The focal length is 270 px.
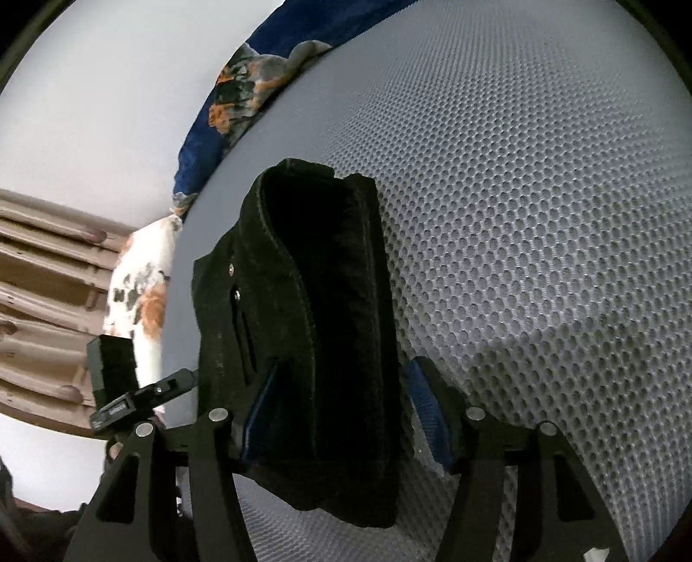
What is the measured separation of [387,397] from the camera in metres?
0.109

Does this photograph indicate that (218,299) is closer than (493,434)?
No

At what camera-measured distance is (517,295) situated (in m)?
0.089

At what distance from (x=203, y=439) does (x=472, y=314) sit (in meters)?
0.107

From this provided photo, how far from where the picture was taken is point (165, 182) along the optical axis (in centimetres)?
68.1

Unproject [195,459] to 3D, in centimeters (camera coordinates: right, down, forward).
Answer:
(-3.9, 4.3, 5.1)

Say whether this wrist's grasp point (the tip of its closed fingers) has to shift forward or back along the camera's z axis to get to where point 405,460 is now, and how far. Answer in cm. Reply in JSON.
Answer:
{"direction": "back", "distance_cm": 2.5}

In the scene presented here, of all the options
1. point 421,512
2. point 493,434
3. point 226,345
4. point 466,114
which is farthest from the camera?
point 226,345

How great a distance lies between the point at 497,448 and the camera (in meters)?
0.055

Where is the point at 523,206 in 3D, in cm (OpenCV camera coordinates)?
(7.7, -3.8, 9.2)

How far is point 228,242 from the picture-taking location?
192 millimetres

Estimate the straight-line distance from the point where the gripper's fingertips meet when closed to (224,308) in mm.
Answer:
113

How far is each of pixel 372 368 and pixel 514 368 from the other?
0.194ft

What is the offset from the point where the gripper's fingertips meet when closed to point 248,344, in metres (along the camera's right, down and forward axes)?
(-0.062, -0.005, 0.029)

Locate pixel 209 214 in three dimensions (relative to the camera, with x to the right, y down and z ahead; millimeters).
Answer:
(-274, -160, 469)

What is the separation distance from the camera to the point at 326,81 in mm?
260

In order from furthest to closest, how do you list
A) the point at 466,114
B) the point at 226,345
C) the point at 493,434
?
the point at 226,345 > the point at 466,114 > the point at 493,434

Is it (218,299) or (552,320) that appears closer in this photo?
(552,320)

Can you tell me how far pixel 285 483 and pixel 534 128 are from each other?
0.216 meters

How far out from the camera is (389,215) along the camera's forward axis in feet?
0.478

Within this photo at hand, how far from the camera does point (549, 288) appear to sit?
0.080m

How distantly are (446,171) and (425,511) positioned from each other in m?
0.170

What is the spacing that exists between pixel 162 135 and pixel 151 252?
1.204 ft

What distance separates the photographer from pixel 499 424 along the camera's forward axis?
6.6 centimetres

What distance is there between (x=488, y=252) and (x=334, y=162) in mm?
148

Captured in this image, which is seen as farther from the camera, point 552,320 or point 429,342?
point 429,342

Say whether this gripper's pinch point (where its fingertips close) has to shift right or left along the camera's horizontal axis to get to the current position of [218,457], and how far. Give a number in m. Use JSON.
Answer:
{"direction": "left", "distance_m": 0.034}
